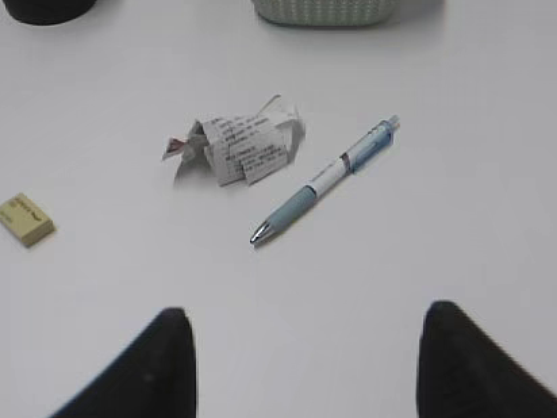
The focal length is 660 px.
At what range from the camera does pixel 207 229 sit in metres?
0.42

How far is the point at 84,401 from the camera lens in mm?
87

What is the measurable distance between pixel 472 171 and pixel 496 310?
106mm

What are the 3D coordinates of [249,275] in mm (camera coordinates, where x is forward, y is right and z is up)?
(393, -17, -39)

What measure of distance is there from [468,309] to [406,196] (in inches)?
3.44

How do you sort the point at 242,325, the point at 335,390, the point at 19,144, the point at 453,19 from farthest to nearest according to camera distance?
the point at 453,19 > the point at 19,144 > the point at 242,325 > the point at 335,390

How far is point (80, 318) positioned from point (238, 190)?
0.409ft

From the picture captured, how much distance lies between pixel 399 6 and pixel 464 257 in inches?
9.89

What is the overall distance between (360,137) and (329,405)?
0.638ft

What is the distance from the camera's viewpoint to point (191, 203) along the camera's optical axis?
0.43 m

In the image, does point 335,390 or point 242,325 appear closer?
point 335,390

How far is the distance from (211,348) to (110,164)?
0.519 ft

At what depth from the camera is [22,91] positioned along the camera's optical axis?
0.50m

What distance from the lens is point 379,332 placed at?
366 millimetres

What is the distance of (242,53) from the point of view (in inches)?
20.50

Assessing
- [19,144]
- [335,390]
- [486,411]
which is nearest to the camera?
[486,411]

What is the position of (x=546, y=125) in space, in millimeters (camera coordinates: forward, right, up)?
(458, 188, 59)

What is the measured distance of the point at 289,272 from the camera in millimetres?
393

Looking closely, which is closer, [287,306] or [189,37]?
[287,306]

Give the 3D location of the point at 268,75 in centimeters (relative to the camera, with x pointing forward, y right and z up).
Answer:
(50.4, -0.7, 10.1)

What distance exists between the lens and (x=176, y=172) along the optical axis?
0.45 metres

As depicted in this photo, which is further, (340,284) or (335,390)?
(340,284)

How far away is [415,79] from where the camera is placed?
493 millimetres
